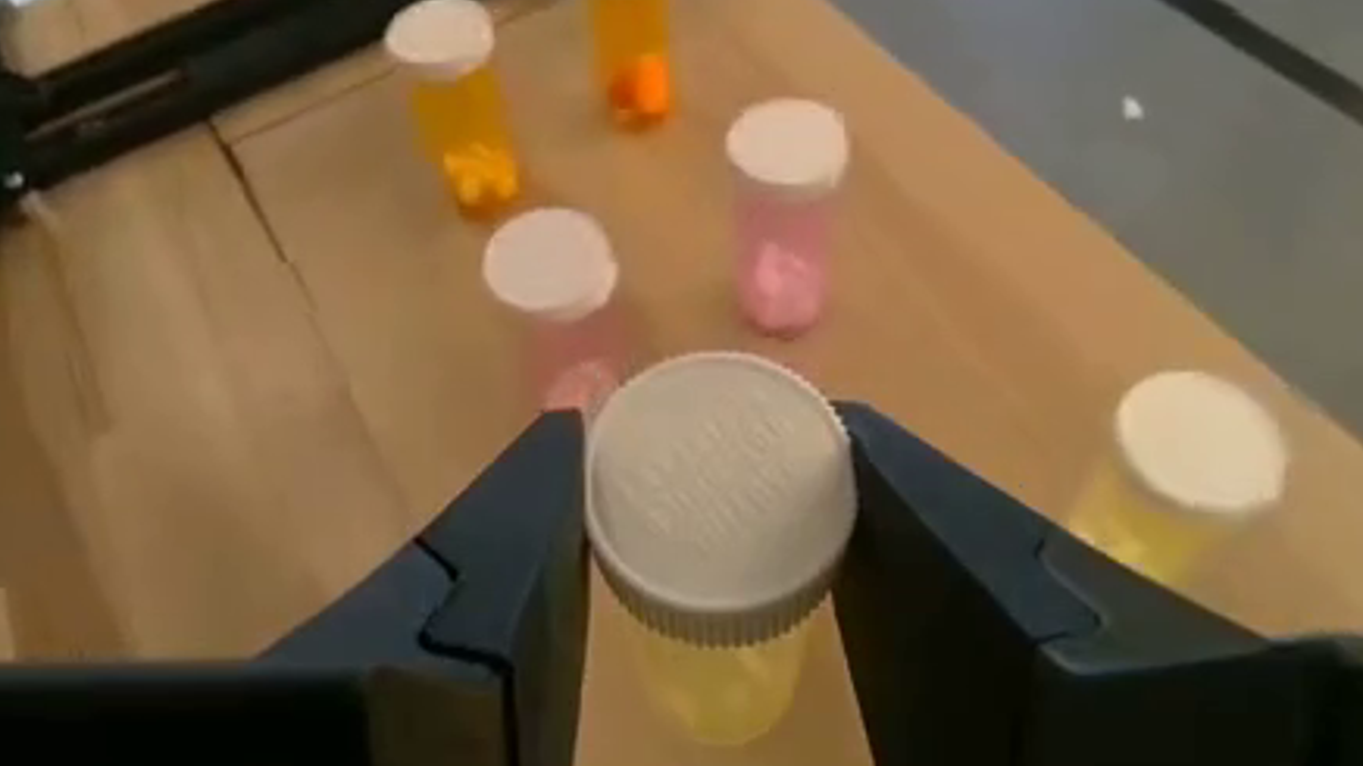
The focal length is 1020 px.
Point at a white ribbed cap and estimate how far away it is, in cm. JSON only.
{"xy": [717, 533], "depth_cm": 8.7}
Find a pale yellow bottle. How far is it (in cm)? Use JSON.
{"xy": [1189, 473], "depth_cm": 16.6}
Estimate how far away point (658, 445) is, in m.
0.093
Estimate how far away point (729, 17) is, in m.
0.345
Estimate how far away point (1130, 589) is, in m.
0.066
